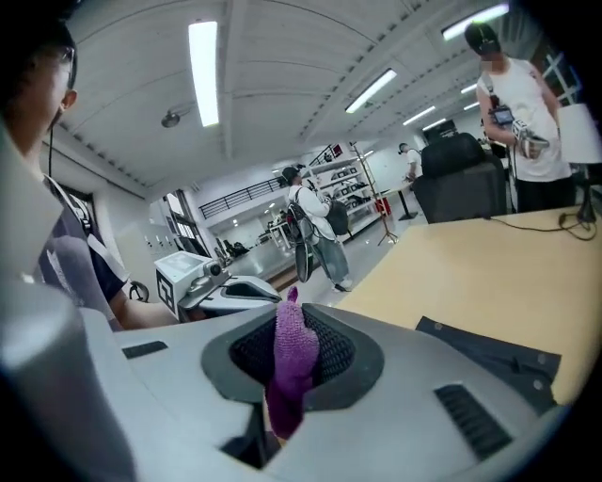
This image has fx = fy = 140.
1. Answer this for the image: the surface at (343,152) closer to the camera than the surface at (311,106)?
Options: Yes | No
No
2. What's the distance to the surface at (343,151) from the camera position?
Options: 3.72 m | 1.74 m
3.72 m
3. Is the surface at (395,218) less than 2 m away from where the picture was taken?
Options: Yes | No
No
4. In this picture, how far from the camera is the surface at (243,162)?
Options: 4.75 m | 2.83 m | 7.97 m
2.83 m
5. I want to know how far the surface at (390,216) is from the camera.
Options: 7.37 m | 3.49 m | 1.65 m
3.49 m
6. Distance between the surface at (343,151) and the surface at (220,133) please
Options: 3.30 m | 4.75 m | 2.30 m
3.30 m
